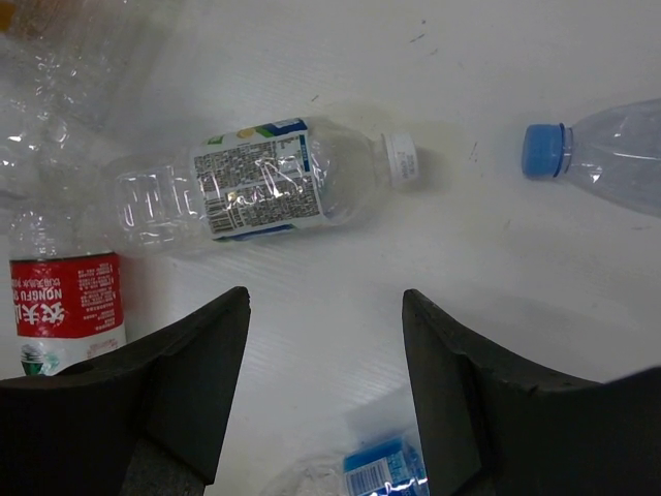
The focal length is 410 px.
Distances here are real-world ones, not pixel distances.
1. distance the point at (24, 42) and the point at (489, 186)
about 359 millimetres
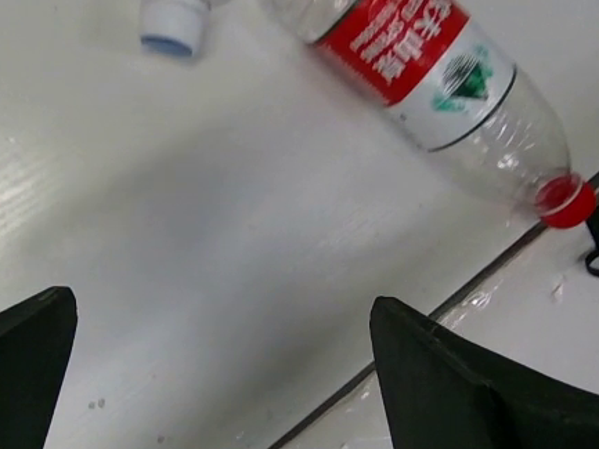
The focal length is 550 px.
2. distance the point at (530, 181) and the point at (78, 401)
about 274 millimetres
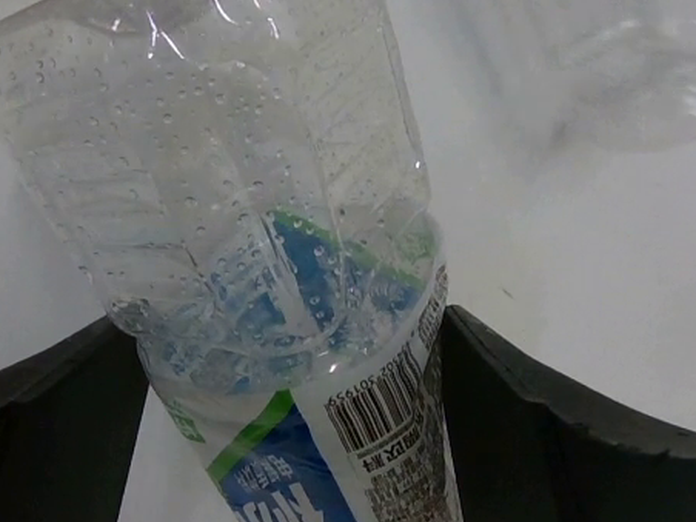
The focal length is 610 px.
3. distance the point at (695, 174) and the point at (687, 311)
about 60 millimetres
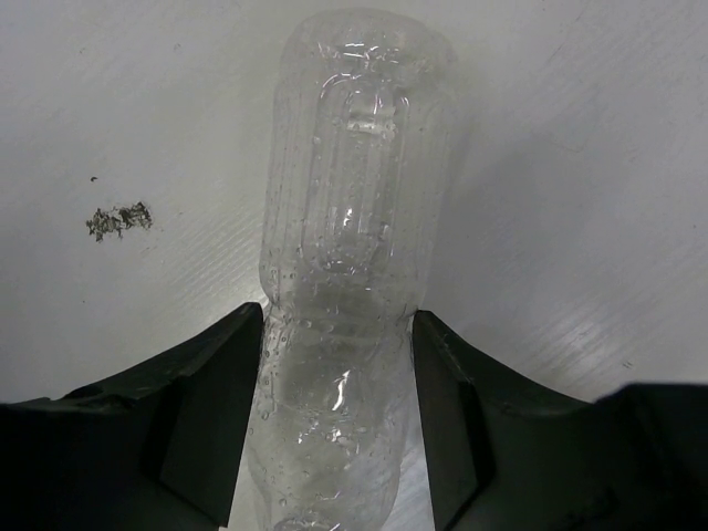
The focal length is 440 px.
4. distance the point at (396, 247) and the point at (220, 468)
about 99 millimetres
